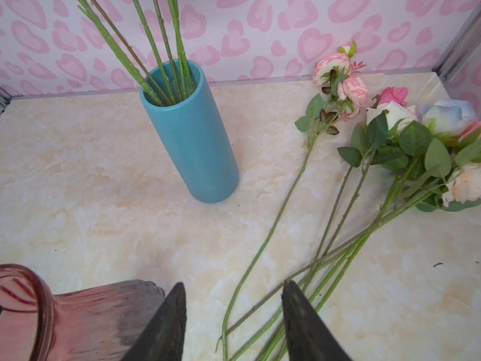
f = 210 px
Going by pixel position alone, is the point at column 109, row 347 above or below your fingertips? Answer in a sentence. In the 2D image, the point at column 109, row 347 is below the fingertips.
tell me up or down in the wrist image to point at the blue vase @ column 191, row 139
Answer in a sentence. Move up in the image.
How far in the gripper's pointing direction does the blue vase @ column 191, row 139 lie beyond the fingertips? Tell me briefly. Close to 6.6 inches.
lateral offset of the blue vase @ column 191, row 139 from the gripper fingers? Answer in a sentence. That's 1.7 inches left.
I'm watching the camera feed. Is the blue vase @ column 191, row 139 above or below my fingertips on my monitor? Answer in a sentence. The blue vase @ column 191, row 139 appears above the fingertips in the picture.
